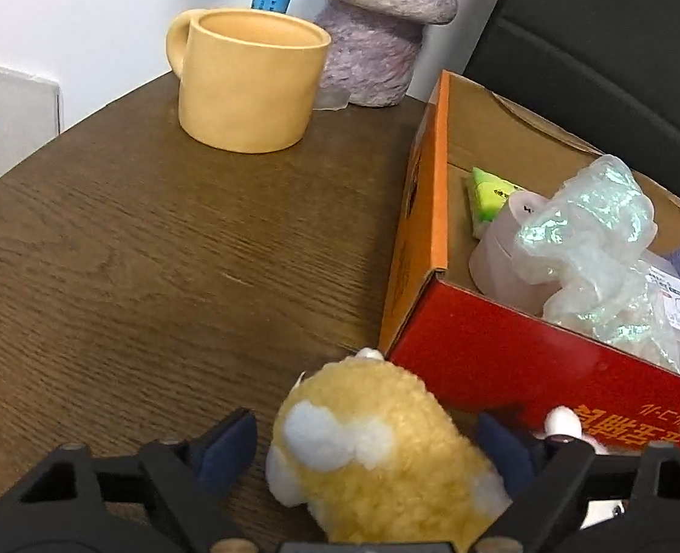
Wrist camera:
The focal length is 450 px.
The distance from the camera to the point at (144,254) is 21 centimetres.
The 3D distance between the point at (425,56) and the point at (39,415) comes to 45 centimetres.
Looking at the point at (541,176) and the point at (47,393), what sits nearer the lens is the point at (47,393).
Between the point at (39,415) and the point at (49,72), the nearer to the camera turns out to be the point at (39,415).
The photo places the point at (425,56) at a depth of 43 centimetres.
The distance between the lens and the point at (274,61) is 24 centimetres.
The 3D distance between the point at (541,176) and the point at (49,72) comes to 74 centimetres.
